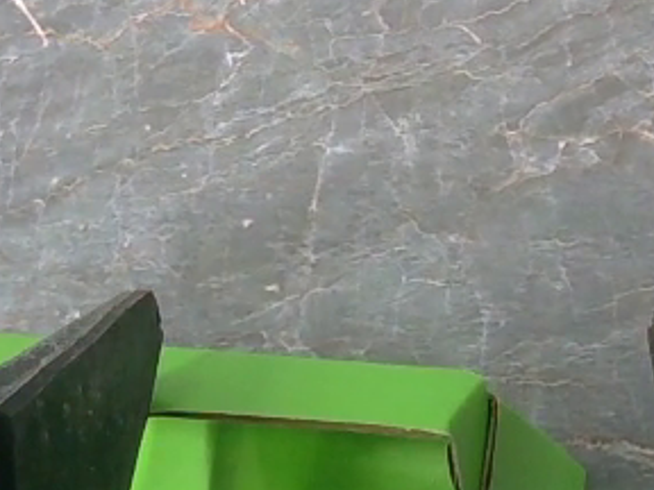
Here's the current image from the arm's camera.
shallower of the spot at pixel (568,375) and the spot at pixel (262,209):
the spot at pixel (568,375)
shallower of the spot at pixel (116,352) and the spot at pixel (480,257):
the spot at pixel (116,352)
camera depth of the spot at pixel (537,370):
22.4 cm
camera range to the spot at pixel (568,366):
22.1 cm
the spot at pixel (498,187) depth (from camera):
25.1 cm
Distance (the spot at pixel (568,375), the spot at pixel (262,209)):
11.1 cm
